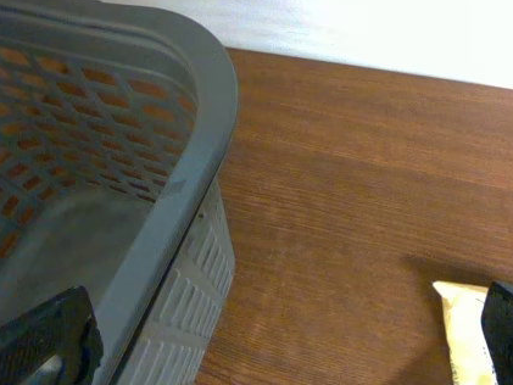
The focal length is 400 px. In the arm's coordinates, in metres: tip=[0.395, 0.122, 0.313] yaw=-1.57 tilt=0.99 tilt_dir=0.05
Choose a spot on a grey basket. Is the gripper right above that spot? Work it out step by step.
Grey basket: pixel (101, 117)
Where the gripper would land: (314, 373)
Offset right in the picture: about -0.153 m
Offset up in the picture: about 0.162 m
Picture right, in the arm's axes = (cos(yaw), sin(yaw)) = (cos(-1.57), sin(-1.57)) = (0.001, -1.000)
Picture up, in the arm's axes = (-sin(yaw), cos(yaw)) = (1.000, 0.001)
Move = offset right * picture right + offset up * picture up = -0.153 * (0.001, -1.000) + 0.162 * (1.000, 0.001) = (0.162, 0.153) m
New position = tip + move = (0.395, 0.122) + (0.162, 0.153) = (0.557, 0.275) m
Length of the move = sqrt(0.162^2 + 0.153^2) = 0.223 m
Lined up (within 0.02 m)? 0.223 >= 0.02, so no
